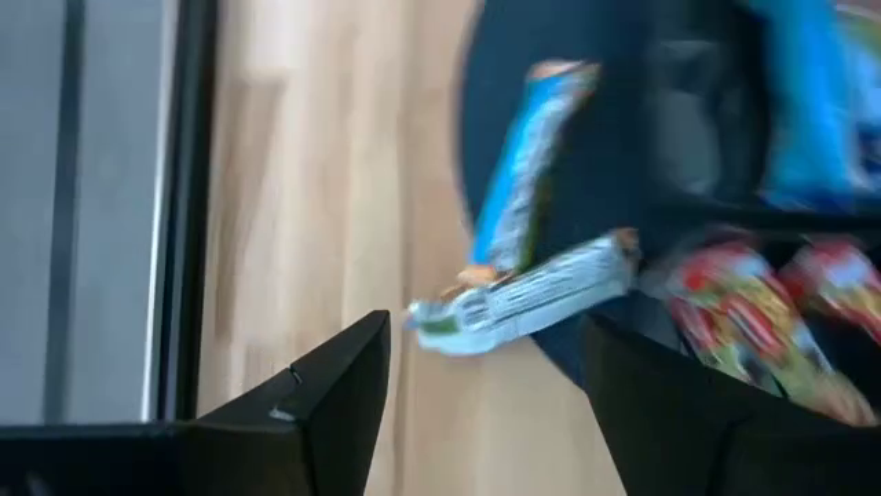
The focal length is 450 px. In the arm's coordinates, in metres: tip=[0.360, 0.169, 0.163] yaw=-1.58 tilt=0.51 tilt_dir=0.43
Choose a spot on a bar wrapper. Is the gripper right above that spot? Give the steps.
Bar wrapper: pixel (500, 305)
Where the gripper would land: (520, 314)
Offset right in the image ~ -0.010 m
Offset up in the image ~ 0.005 m
Image right, in the arm's axes = (cos(yaw), sin(yaw)) = (cos(-1.58), sin(-1.58)) = (-0.009, -1.000)
Image up, in the arm's axes = (-sin(yaw), cos(yaw)) = (1.000, -0.009)
Move = offset right * image right + offset up * image up = -0.010 * (-0.009, -1.000) + 0.005 * (1.000, -0.009) = (0.005, 0.010) m
New position = tip + move = (0.360, 0.169) + (0.005, 0.010) = (0.365, 0.179) m
Length of the move = sqrt(0.005**2 + 0.010**2) = 0.011 m
Lined up (within 0.02 m)? 0.011 < 0.02, so yes
